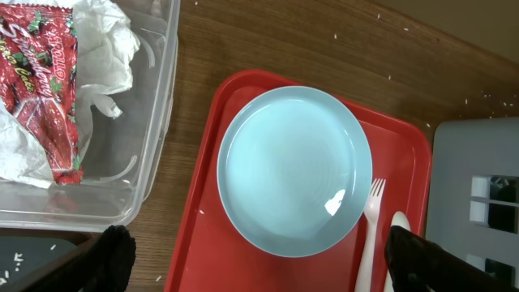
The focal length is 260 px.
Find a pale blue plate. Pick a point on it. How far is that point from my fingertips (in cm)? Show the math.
Where the fingertips would meet: at (257, 240), depth ≈ 9.5 cm
Pale blue plate: at (294, 156), depth ≈ 30.4 cm
Forward = object depth − fingertip depth = 30.4 − 9.5 = 20.9 cm
Right of the fingertips ≈ 4.1 cm
Down from the fingertips ≈ -2.2 cm
Total distance = √(forward² + right² + down²) = √(20.9² + 4.1² + (-2.2)²) = 21.4 cm
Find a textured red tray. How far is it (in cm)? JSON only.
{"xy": [219, 264], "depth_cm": 27.6}
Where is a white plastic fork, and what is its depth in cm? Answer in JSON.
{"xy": [371, 209], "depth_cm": 32.7}
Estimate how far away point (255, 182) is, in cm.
28.9
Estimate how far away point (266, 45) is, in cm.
30.7
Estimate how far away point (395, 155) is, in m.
0.349
